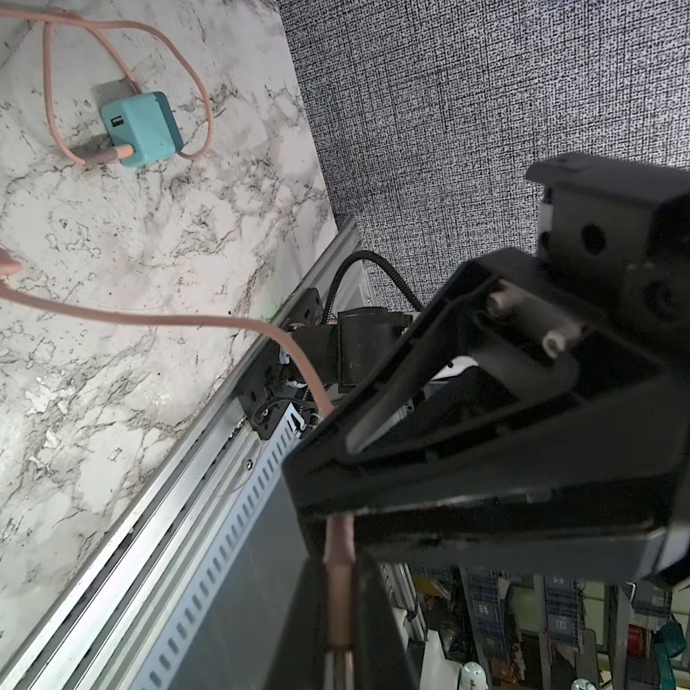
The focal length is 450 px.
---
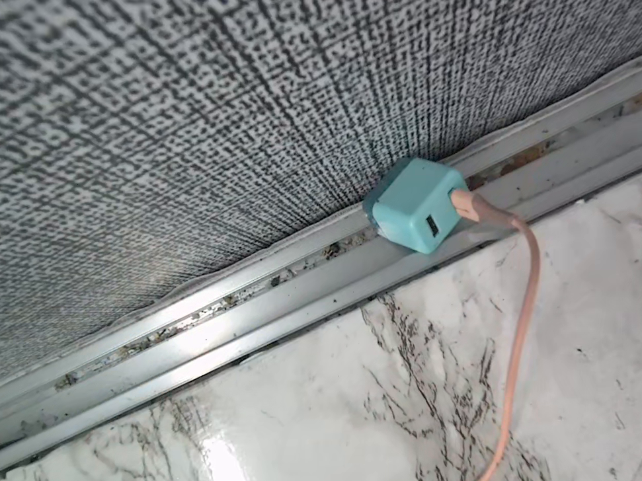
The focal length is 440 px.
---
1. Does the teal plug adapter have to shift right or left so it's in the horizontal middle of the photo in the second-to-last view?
right
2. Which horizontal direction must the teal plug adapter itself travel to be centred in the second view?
left
